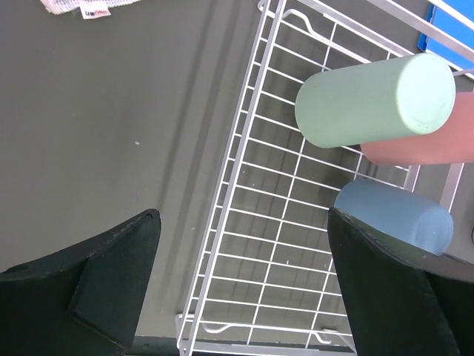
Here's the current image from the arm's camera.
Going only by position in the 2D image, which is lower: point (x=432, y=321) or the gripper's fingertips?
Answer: Point (x=432, y=321).
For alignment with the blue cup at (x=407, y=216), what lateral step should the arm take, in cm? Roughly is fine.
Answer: 16 centimeters right.
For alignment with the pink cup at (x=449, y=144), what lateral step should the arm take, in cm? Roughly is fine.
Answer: 19 centimeters right.
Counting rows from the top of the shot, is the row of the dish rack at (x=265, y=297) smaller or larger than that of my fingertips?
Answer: Larger.
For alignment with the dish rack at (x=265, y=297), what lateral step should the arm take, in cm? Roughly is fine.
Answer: 3 centimeters right.
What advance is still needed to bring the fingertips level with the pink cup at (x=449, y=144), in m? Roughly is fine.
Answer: 0.11 meters.
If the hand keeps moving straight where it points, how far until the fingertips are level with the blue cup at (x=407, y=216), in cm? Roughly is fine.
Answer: 7 centimeters.
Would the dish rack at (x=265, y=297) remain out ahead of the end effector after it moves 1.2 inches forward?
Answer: Yes.
